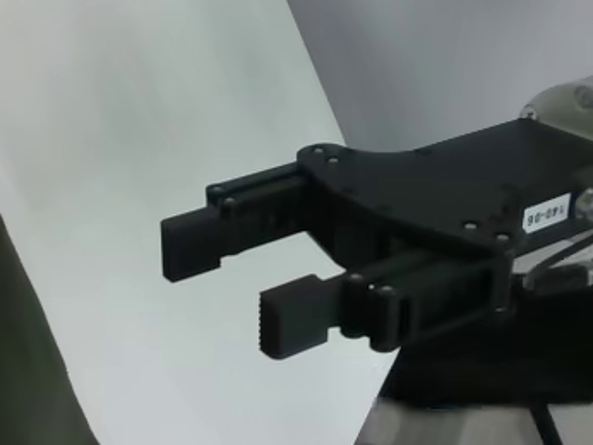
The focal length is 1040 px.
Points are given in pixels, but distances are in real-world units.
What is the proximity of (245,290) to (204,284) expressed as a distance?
3.8 centimetres

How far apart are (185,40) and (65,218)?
0.511ft

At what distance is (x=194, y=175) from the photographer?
20.50 inches

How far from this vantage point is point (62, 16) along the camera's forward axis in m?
0.456

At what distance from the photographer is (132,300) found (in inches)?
17.84

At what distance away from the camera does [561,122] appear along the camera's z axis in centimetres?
34.6

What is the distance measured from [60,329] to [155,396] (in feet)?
0.208

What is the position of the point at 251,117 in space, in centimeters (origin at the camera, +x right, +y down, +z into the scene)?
(-2.5, -5.9, 58.7)

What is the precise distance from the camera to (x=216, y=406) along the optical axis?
1.606 feet

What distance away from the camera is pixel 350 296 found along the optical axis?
0.844 feet

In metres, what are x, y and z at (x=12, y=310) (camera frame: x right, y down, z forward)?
(-0.103, 0.032, 0.373)

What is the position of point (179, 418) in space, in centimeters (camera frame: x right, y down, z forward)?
(-5.2, 8.8, 46.2)

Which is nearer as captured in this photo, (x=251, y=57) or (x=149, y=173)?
(x=149, y=173)

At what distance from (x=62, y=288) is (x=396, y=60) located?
0.347m

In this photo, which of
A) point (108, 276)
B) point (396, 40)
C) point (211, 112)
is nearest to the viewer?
point (108, 276)

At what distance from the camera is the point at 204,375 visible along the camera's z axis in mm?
487

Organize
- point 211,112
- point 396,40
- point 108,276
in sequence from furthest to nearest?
point 396,40 → point 211,112 → point 108,276

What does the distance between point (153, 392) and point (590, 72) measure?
35.5cm

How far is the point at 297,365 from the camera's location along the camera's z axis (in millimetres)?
566

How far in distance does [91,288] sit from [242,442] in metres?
0.121

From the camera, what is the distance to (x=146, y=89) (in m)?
0.502

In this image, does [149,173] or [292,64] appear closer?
[149,173]
